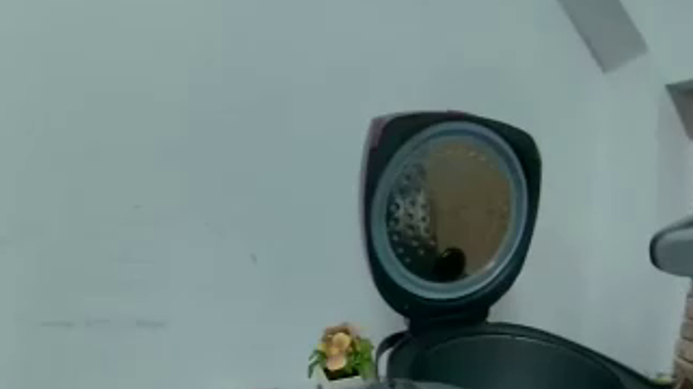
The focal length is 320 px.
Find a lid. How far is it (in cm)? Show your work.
Pixel: (450, 180)
Opposite edges: (451, 115), (451, 316)
Size in the image = 316 - 115 = 201 px
True size ≈ 26.2 cm
Depth = focal length · true size / size in the image = 320 · 26.2 / 201 = 41.7 cm
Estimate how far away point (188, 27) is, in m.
0.438
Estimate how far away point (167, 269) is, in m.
0.481
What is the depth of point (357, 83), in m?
0.544
